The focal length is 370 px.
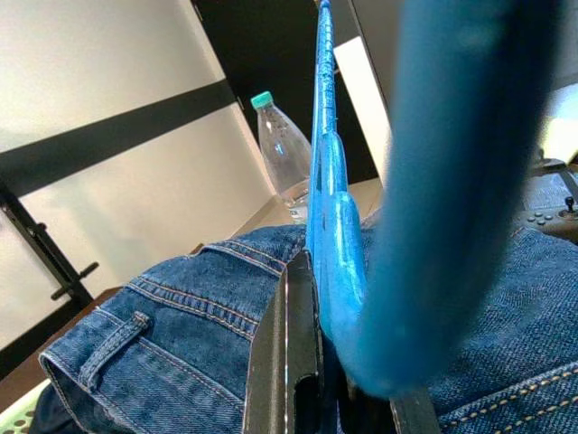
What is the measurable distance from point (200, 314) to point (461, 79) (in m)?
0.19

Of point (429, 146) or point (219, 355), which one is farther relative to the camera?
point (219, 355)

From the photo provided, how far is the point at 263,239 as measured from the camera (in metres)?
0.20

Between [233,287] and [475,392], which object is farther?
[233,287]

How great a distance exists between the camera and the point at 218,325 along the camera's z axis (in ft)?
0.63

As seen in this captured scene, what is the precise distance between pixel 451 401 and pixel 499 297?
5.0cm

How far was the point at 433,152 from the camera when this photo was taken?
0.04m

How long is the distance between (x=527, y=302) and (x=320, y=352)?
4.48 inches

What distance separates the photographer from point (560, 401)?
0.370 feet

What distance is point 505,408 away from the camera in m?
0.12

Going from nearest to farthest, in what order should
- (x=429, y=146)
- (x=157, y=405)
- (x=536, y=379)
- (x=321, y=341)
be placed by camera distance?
(x=429, y=146)
(x=321, y=341)
(x=536, y=379)
(x=157, y=405)

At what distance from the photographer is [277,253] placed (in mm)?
189

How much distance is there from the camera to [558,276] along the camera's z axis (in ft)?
0.47

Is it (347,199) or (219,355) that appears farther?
(219,355)

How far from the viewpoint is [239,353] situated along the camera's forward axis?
17.7 cm

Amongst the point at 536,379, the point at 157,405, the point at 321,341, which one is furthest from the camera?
the point at 157,405

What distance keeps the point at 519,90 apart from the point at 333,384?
56 mm

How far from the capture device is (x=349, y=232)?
0.07 metres

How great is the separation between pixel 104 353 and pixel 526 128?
0.23m

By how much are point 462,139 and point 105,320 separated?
242mm

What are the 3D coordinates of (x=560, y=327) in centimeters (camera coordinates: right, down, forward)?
(9.4, 4.1, 12.5)

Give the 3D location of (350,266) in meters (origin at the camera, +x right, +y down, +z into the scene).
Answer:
(0.011, 0.010, 0.063)

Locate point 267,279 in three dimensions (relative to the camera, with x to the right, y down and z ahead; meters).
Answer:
(-0.011, 0.036, 0.187)
